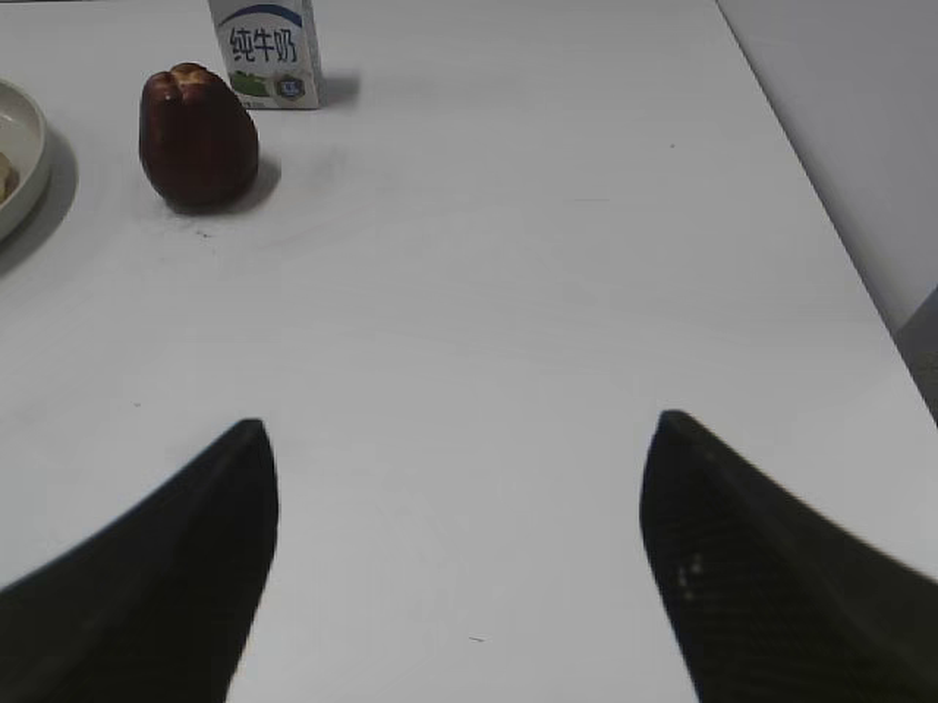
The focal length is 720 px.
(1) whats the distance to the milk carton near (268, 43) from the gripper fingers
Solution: 16.0 in
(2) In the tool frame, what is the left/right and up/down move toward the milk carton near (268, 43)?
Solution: left by 4.5 in / up by 1.8 in
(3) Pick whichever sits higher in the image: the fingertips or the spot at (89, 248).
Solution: the spot at (89, 248)
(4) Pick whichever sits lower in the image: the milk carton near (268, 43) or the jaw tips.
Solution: the jaw tips
